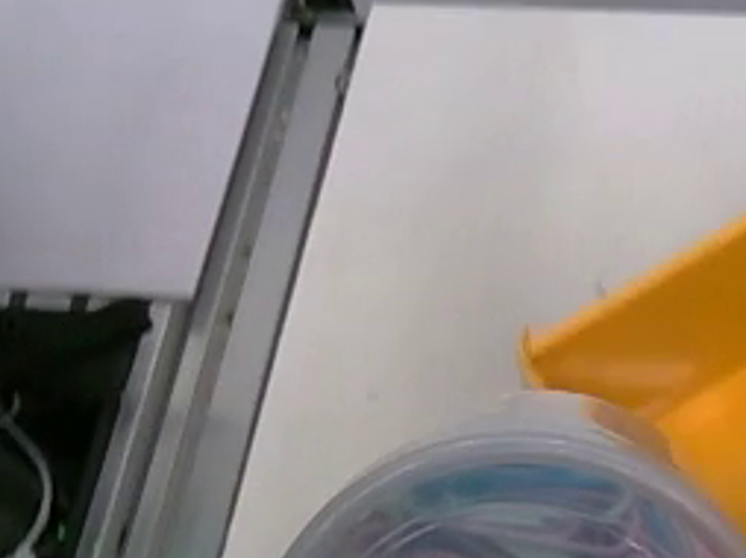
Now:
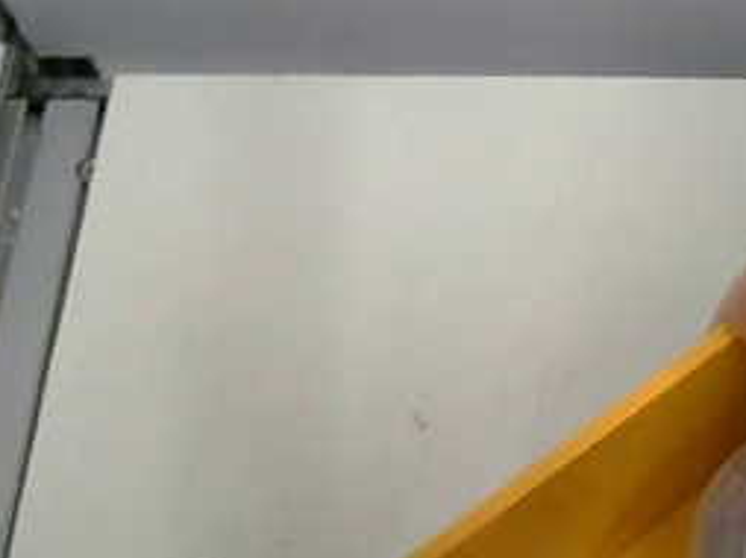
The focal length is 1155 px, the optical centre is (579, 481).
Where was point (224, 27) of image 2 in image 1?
out of view
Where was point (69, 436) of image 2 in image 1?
[320, 285]
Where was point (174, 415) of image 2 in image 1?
[404, 274]
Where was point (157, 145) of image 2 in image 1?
[401, 62]
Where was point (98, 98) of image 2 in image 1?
[355, 25]
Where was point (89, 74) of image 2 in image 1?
[347, 8]
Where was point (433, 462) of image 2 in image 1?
hidden
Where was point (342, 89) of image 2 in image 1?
[555, 22]
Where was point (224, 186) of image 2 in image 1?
[454, 97]
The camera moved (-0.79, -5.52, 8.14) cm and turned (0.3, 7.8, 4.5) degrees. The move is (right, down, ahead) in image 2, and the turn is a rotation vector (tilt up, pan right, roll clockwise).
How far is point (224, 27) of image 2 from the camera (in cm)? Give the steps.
Same point in image 1: out of view, so can't triangulate
Depth ≈ 48.5 cm
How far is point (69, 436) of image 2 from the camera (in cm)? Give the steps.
Same point in image 1: (320, 285)
Lens distortion: small
Corrected for the turn = (320, 285) rotated by (-0.3, -7.8, -4.5) degrees = (134, 311)
Parallax in y = 311 - 436 = -125 px
Pixels from centre = 311 - 481 = -170 px
Depth = (focal length * move down - pixels from centre * move ahead) / parallax = (1155 * (-5.52) - (-170) * 8.14) / (-125) = (-6375.6 - (-1383.8)) / (-125) = -4991.8 / (-125) = 39.9 cm
